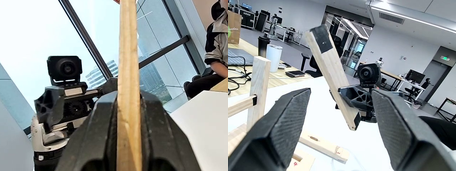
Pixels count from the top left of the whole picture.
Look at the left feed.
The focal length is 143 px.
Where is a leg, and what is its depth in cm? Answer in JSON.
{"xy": [128, 58], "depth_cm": 8.8}
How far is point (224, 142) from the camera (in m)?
0.37
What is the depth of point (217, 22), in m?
1.02
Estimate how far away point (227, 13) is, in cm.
96.6
